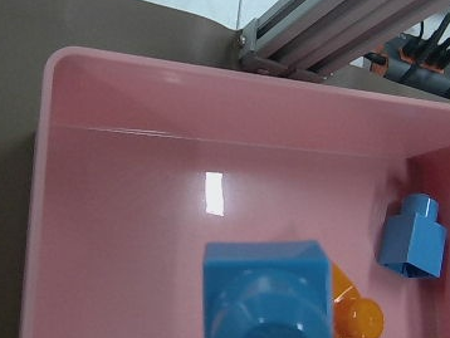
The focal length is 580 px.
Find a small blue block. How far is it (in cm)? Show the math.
Pixel: (412, 245)
Endpoints: (407, 277), (420, 193)
Apparent size = sqrt((420 - 407)^2 + (277 - 193)^2) = 85 px
Real size ≈ 6.4 cm
Depth = focal length * real size / apparent size = 580 * 6.4 / 85 = 43.7 cm
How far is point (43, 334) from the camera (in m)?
0.328
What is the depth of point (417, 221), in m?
0.424
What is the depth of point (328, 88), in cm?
33.2
